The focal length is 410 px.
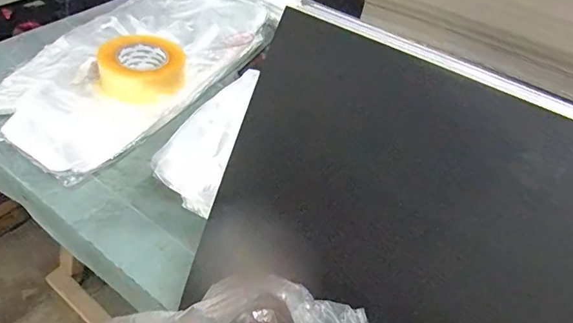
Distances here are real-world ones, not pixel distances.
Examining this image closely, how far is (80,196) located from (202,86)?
27.7 cm

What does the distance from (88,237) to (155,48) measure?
34.7cm

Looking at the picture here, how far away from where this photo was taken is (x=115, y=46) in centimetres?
65.7

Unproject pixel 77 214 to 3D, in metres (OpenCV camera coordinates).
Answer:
(-0.259, 0.065, 0.504)

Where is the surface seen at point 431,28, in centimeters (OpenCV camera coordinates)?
(18.4, -16.9, 53.0)

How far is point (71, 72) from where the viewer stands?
2.104ft

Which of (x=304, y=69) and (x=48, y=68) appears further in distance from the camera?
(x=48, y=68)

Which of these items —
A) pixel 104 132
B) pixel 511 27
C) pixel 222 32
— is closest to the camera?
pixel 511 27

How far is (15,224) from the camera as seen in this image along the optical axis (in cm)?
143.6

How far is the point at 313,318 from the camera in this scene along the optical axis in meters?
0.25

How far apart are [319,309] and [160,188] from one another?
1.132 feet

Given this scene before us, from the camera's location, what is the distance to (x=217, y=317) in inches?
11.43

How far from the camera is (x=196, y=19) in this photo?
83.7 cm

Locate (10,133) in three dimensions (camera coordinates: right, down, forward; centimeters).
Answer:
(-38.0, -3.9, 55.4)

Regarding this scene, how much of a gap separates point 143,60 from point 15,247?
111.4 centimetres

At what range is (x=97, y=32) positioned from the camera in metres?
0.75

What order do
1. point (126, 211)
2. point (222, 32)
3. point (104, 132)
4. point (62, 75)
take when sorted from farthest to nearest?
point (222, 32), point (62, 75), point (104, 132), point (126, 211)

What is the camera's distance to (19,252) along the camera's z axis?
140.2cm

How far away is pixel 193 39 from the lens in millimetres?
791

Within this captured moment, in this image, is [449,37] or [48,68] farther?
[48,68]

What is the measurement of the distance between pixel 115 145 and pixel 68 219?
0.402 ft

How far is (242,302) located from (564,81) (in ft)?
1.34

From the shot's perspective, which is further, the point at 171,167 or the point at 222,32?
the point at 222,32
